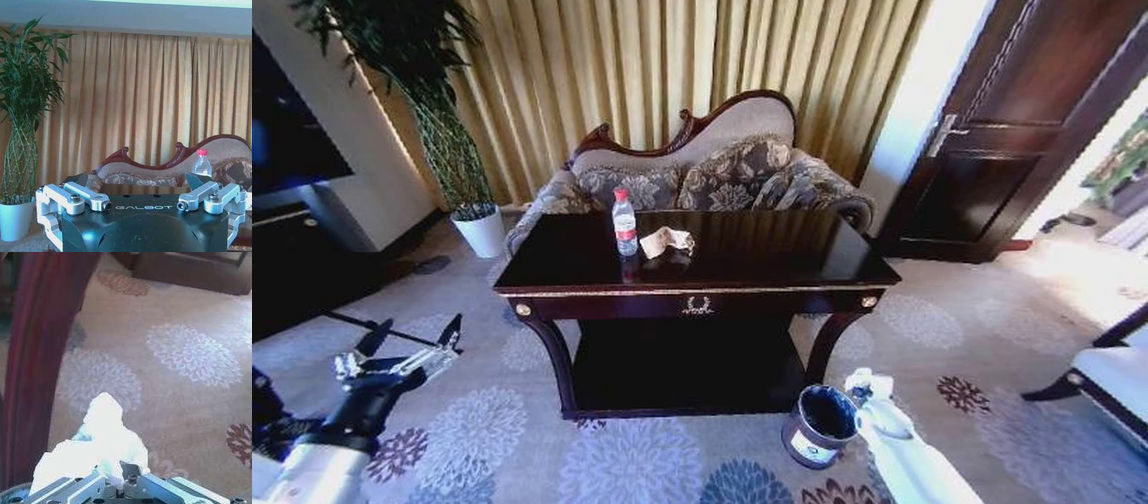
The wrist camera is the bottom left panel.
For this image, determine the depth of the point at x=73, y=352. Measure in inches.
47.0 in
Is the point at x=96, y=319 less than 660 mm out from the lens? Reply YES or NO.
NO
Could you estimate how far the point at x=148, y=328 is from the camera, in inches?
59.6 in
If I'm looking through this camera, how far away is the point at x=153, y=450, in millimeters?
957 mm
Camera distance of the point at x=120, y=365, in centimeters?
122.5 cm
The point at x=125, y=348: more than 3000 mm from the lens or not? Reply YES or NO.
NO
